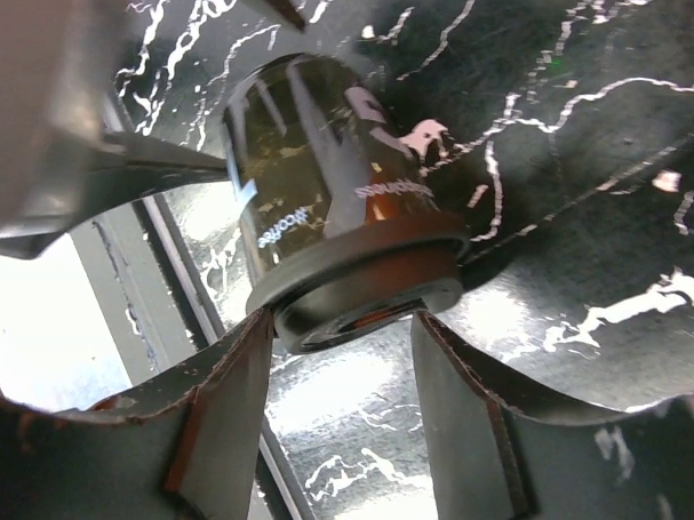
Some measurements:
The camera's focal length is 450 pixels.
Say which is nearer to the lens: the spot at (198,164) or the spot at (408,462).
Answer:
spot at (198,164)
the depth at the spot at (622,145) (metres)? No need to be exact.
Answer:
0.15
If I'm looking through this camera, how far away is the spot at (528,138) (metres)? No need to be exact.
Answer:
0.17
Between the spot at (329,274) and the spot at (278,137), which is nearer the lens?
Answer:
spot at (329,274)
